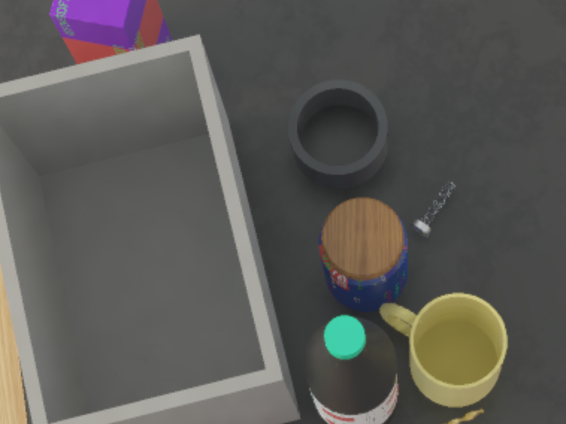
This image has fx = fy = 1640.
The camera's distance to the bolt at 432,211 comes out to 1.53m.
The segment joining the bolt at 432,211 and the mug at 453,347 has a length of 0.13m.
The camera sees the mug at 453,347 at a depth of 1.50m.
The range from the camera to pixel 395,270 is 1.41m.
